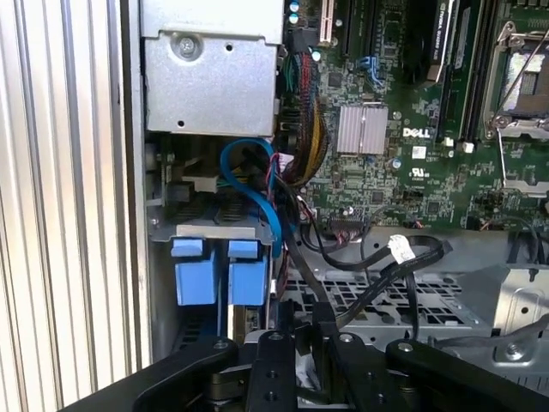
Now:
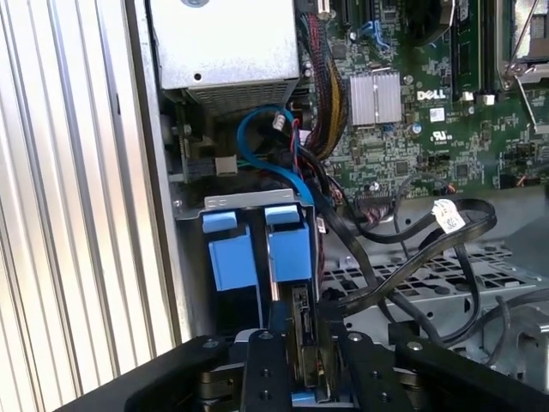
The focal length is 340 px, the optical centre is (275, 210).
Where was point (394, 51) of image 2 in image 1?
[388, 86]
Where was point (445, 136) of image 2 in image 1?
[423, 174]
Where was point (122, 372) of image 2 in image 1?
[95, 340]
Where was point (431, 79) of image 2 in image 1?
[419, 118]
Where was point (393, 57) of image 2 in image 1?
[386, 91]
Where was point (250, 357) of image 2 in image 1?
on the gripper
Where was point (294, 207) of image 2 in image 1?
[255, 243]
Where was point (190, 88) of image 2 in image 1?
[174, 132]
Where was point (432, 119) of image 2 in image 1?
[414, 156]
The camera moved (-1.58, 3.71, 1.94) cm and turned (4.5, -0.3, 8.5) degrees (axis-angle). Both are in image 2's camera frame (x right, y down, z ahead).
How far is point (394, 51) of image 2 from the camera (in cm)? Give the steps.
In image 1: (388, 86)
Lens distortion: small
Without the rotation = (388, 86) rotated by (-4.5, 0.3, -8.5) degrees = (370, 100)
Disparity in y = 100 - 51 = 49 px
Pixels from centre = 100 - 210 = -110 px
Depth = (focal length * move down - pixels from centre * move ahead) / disparity = (340 * 3.71 - (-110) * 1.94) / 49 = (1261.4 - (-213.4)) / 49 = 1474.8 / 49 = 30.1 cm
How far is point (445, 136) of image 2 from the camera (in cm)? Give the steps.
In image 1: (423, 174)
Lens distortion: small
Without the rotation = (423, 174) rotated by (-4.5, 0.3, -8.5) degrees = (419, 179)
Disparity in y = 179 - 136 = 43 px
Pixels from centre = 179 - 210 = -31 px
Depth = (focal length * move down - pixels from centre * move ahead) / disparity = (340 * 3.71 - (-31) * 1.94) / 43 = (1261.4 - (-60.14)) / 43 = 1321.54 / 43 = 30.7 cm
